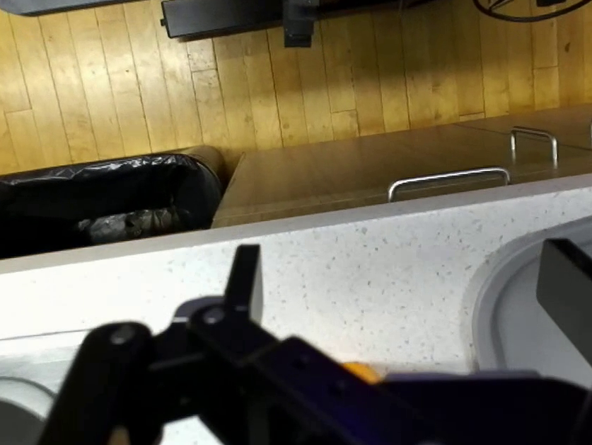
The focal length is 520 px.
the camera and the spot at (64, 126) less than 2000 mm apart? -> Yes
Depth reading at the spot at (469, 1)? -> About 1116 mm from the camera.
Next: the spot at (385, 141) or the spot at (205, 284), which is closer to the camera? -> The spot at (205, 284), by the look of it.
